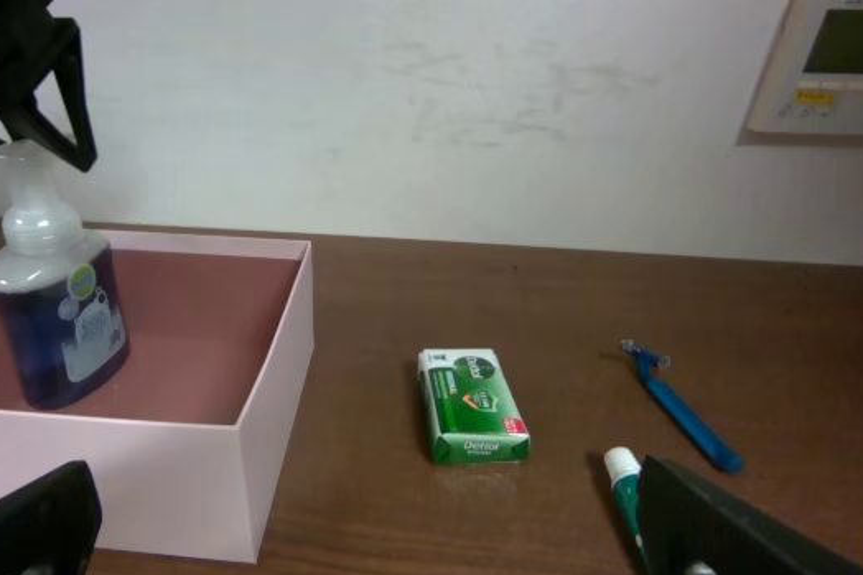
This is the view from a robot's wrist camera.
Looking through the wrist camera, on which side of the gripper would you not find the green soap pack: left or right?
left

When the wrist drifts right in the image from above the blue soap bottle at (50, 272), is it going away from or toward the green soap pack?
toward

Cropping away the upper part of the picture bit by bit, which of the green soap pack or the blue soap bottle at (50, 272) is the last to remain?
the green soap pack

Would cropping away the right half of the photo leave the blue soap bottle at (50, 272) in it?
yes

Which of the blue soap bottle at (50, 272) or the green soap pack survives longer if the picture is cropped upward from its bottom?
the blue soap bottle

